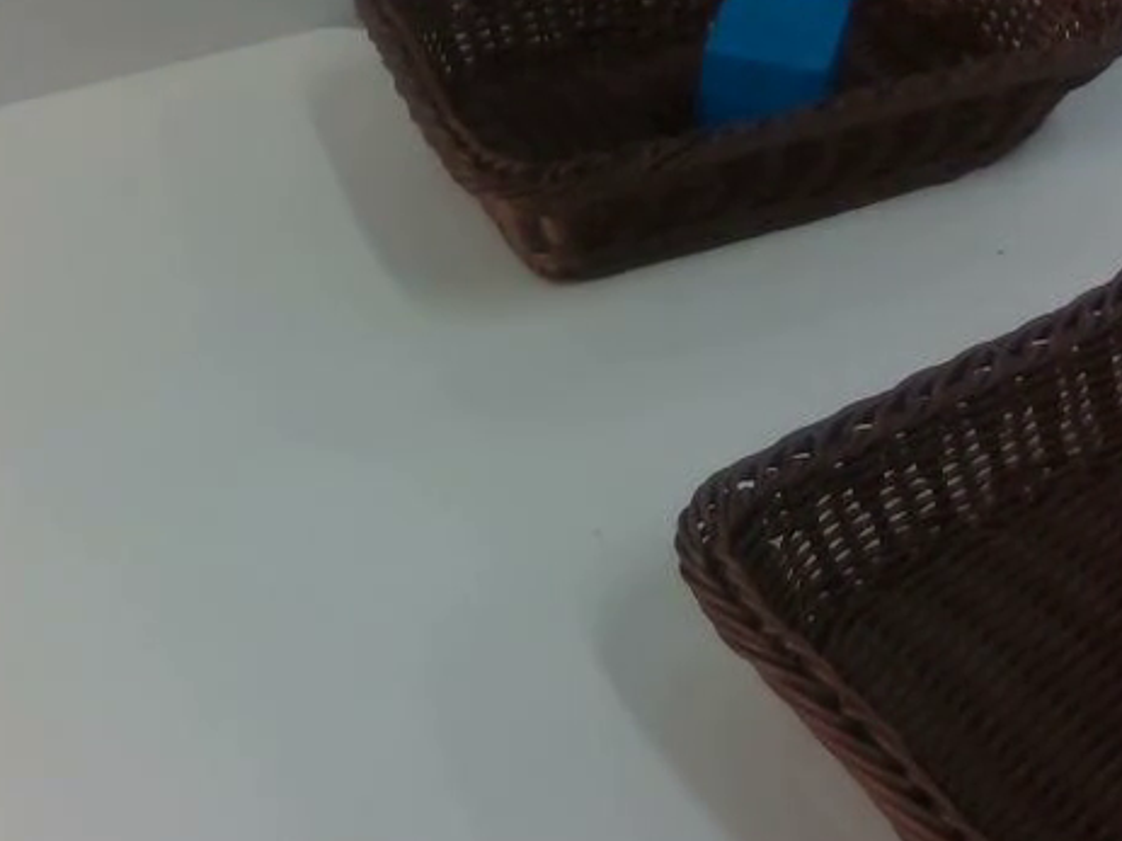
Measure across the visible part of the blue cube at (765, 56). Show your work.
True span ~ 5.2 cm
Edges: (706, 45), (836, 71)
Span in the image = sqrt((836 - 706)**2 + (71 - 45)**2) = 133 px
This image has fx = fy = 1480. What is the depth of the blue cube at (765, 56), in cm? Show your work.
Distance = focal length * true span / span in the image = 1480 * 5.2 / 133 = 57.9 cm
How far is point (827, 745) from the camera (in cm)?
39.9
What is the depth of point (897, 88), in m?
0.565
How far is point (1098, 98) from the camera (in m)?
0.667
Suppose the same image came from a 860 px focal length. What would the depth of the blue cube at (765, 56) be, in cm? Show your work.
Distance = focal length * true span / span in the image = 860 * 5.2 / 133 = 33.6 cm
